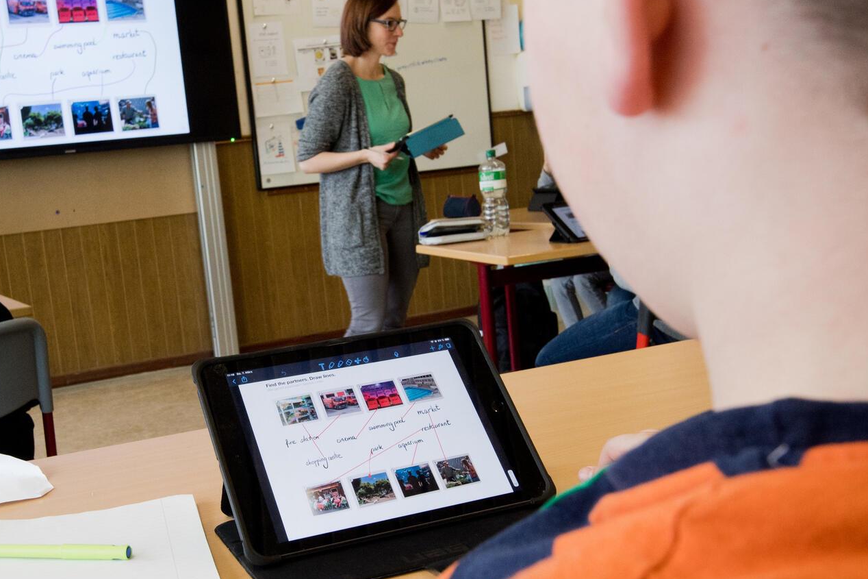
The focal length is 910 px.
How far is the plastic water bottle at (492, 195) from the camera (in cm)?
317.0
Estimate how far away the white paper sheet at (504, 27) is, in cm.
526.6
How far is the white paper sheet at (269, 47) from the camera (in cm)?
471.9
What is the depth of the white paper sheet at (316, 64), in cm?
481.2
